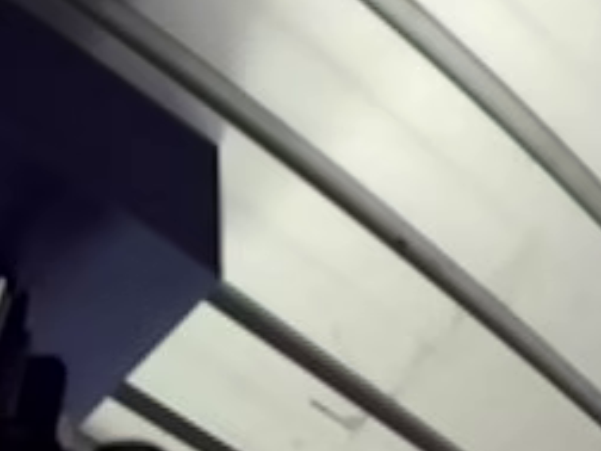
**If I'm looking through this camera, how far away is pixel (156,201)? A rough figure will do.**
20 cm

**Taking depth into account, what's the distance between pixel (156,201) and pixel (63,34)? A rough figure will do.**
7 cm

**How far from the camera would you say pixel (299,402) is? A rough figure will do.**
30 cm

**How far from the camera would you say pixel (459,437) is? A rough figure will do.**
31 cm

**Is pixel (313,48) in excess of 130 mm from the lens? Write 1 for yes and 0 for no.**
1

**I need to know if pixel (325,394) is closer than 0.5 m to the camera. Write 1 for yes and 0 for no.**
1

